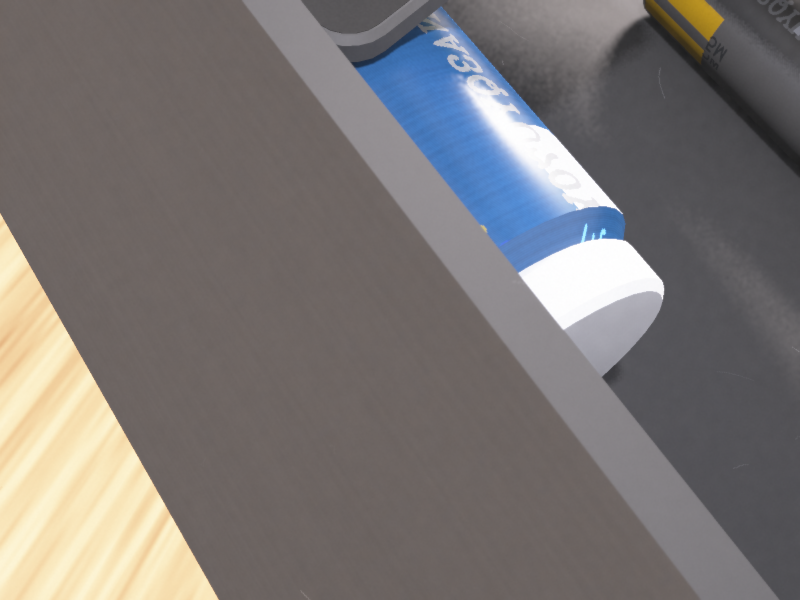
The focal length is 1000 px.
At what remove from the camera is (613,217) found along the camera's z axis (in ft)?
0.724

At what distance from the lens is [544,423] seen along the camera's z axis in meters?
0.122

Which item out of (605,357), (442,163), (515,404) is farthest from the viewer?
(605,357)

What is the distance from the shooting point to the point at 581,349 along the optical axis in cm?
21.9

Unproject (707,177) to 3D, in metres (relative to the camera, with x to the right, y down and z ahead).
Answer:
(0.118, -0.047, 0.383)

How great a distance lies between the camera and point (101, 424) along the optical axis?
231 mm

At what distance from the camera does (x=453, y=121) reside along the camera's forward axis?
21.3 centimetres

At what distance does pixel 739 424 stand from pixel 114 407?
186 mm

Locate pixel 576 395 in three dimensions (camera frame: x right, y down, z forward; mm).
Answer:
(22, 12, 122)

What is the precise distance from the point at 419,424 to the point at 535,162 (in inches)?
3.51

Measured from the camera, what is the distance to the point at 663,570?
11.3 cm

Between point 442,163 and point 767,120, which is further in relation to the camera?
point 767,120

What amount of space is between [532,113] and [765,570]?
0.466 feet

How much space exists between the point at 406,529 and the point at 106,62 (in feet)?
0.338

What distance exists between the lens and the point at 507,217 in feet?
0.661

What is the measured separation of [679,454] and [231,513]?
0.145 m

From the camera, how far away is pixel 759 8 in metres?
0.393

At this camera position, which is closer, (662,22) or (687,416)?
(687,416)

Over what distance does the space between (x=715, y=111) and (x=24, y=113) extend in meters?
0.292

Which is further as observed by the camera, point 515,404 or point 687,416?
point 687,416

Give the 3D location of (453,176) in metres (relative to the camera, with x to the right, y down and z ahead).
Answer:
(0.011, -0.025, 0.206)

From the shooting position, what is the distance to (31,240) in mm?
244

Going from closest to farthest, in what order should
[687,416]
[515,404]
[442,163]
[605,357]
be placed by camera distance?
1. [515,404]
2. [442,163]
3. [605,357]
4. [687,416]
